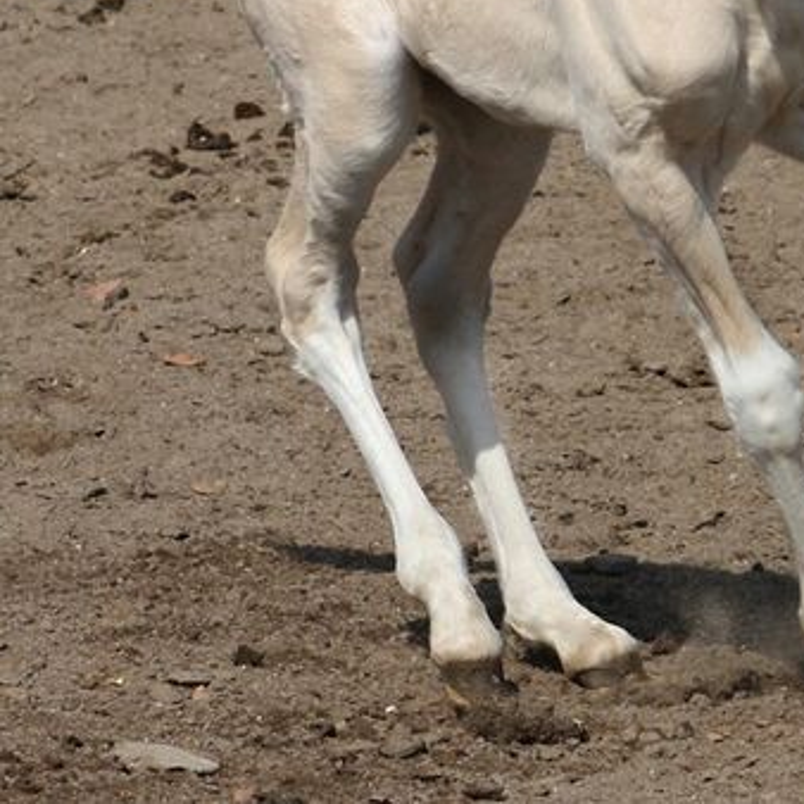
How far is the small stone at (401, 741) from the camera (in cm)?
1075.0
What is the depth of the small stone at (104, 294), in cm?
1593.7
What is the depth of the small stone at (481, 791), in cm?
1032.8
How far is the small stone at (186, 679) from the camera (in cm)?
1133.6
